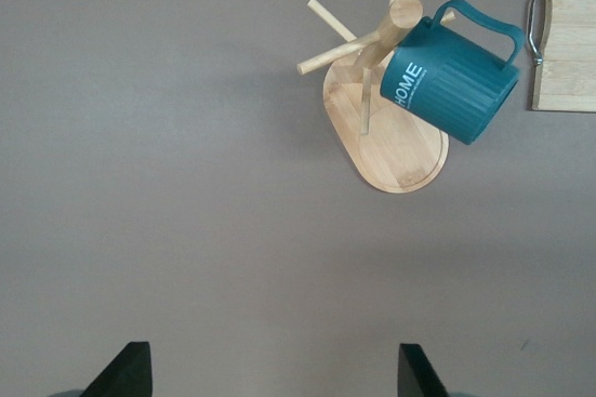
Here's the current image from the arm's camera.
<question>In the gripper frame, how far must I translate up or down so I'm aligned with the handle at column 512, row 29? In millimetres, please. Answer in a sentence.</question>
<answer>The gripper's vertical error to the handle at column 512, row 29, expressed in its own frame, is 189 millimeters up.</answer>
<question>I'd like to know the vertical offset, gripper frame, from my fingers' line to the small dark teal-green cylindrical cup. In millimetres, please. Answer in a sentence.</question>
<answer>In the gripper's frame, the small dark teal-green cylindrical cup sits relative to its pointing line, up or down, at 158 millimeters up.</answer>
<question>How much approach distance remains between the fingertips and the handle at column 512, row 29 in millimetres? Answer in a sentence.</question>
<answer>The remaining forward travel before the fingers are even with the handle at column 512, row 29 is 179 millimeters.</answer>
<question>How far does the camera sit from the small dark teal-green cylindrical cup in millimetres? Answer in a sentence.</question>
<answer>Measured from the camera, the small dark teal-green cylindrical cup is 350 millimeters away.</answer>
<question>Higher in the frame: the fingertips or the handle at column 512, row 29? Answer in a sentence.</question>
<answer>In the frame, the handle at column 512, row 29 appears higher than the fingertips.</answer>
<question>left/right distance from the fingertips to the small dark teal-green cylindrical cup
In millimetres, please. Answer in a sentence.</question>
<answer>Measured left/right from the fingertips, the small dark teal-green cylindrical cup sits 127 millimeters right.</answer>
